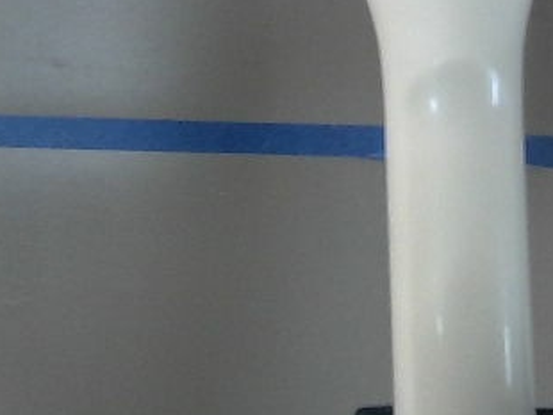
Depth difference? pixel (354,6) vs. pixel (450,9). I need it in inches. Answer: 5.0 inches
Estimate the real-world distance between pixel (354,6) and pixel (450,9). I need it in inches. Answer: 5.1 inches
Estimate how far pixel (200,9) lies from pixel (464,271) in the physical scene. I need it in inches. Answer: 6.0 inches
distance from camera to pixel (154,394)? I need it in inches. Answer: 11.2 inches
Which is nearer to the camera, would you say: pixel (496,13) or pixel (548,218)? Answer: pixel (496,13)
